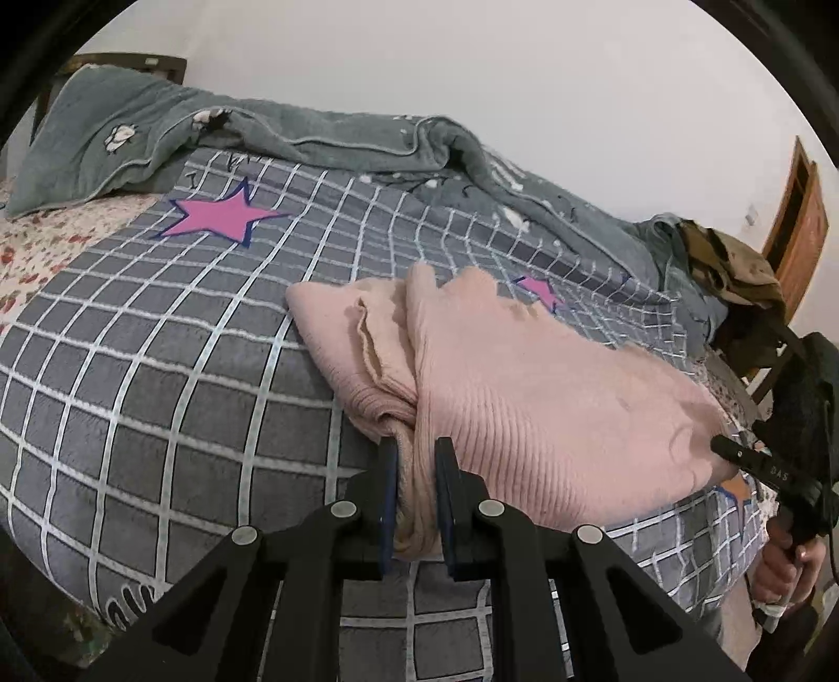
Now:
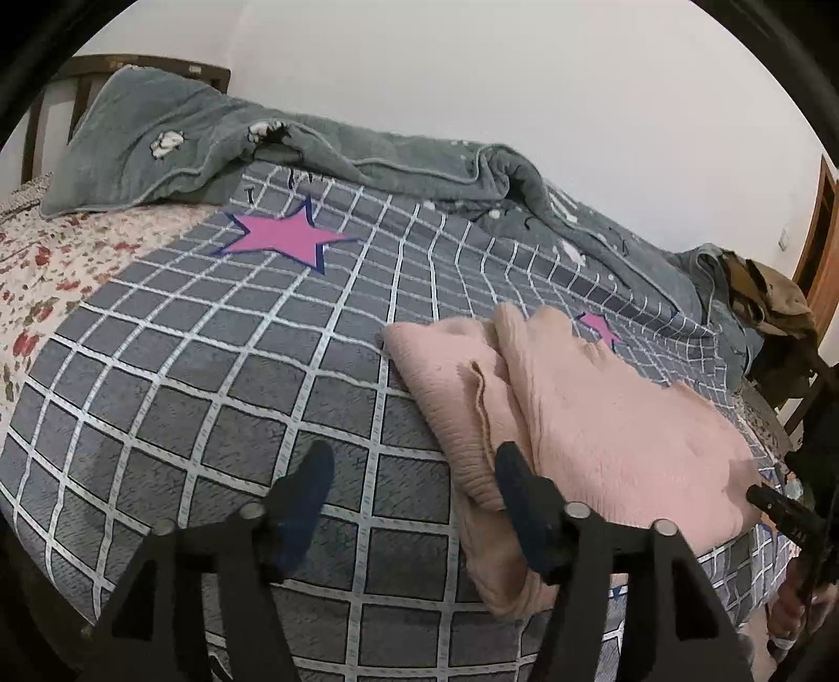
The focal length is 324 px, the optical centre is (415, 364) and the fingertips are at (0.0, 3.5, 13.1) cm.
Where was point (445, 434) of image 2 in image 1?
[334, 382]
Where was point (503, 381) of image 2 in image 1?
[401, 334]
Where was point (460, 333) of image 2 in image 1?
[363, 291]
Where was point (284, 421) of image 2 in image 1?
[187, 373]
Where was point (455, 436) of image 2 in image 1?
[343, 385]
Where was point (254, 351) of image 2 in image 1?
[171, 317]
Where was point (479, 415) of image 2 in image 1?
[371, 366]
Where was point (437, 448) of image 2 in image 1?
[323, 396]
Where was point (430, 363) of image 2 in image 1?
[327, 319]
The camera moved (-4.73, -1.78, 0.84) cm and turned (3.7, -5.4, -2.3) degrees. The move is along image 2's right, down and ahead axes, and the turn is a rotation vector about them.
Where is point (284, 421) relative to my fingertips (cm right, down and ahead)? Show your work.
Match in image 1: (187, 373)
Lens distortion: too large to triangulate
Depth ~ 14.9 cm
Right of the camera ~ -6.4 cm
Down from the camera ~ 2.8 cm
From the fingertips = (right, down, depth) - fingertips = (-6.4, 2.8, 14.9) - (0.0, 3.5, 13.1) = (-6.4, -0.7, 1.8) cm
Between the fingers? no
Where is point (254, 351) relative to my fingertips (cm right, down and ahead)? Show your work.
Match in image 1: (171, 317)
Lens distortion: too large to triangulate
Depth ~ 17.5 cm
Right of the camera ~ -9.5 cm
Down from the camera ~ -0.8 cm
From the fingertips = (right, down, depth) - fingertips = (-9.5, -0.8, 17.5) - (0.0, 3.5, 13.1) = (-9.5, -4.3, 4.4) cm
Between the fingers? no
